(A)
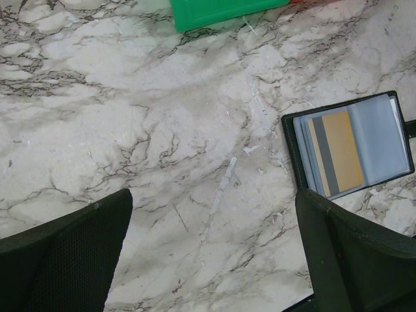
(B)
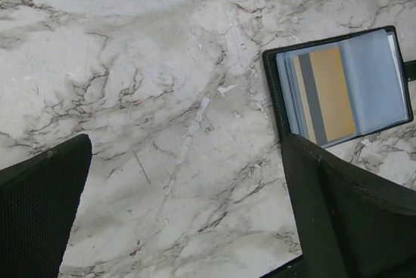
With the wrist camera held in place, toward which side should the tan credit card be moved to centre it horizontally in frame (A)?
Left.
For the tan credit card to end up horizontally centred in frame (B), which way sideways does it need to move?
Left.
